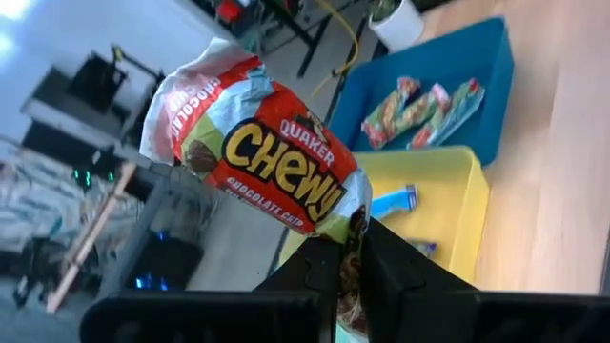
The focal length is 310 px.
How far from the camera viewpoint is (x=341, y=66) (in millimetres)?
2526

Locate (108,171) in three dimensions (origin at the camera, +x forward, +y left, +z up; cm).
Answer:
(317.4, 206.7, 3.4)

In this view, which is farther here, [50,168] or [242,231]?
[50,168]

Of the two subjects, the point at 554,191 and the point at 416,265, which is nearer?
the point at 416,265

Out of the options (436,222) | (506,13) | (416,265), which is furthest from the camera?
(506,13)

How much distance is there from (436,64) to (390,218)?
10.07 inches

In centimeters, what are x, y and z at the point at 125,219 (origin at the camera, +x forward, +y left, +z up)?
(310.1, 184.4, -45.8)

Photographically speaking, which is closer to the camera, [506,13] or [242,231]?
[506,13]

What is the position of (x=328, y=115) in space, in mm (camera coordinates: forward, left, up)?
(2306, -155, 437)

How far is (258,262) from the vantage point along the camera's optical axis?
213.3 centimetres

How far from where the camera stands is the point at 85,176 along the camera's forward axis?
10.811 feet

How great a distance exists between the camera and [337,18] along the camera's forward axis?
119.06 inches

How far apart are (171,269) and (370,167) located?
2674 millimetres

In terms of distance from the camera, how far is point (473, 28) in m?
0.410

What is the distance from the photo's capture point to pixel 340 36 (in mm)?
2784

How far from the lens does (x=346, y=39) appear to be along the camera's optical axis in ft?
8.819

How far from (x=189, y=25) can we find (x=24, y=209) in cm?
276.1

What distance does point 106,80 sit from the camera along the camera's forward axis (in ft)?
9.370

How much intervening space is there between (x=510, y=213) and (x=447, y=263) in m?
0.086

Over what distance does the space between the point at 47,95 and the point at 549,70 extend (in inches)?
169.71

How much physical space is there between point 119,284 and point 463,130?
111.17 inches

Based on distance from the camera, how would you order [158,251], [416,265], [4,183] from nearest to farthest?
[416,265]
[158,251]
[4,183]

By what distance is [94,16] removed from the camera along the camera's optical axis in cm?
343.0
